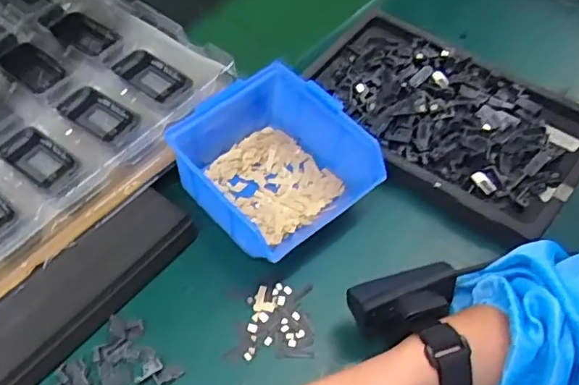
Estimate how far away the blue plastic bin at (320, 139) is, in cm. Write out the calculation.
Endpoints: (203, 210), (342, 105)
Actual span ≈ 14.1 cm
Apparent span = √((342 − 203)² + (210 − 105)²) = 174 px
Focal length ≈ 560 px
Depth = focal length × actual span / apparent span = 560 × 14.1 / 174 = 45.4 cm
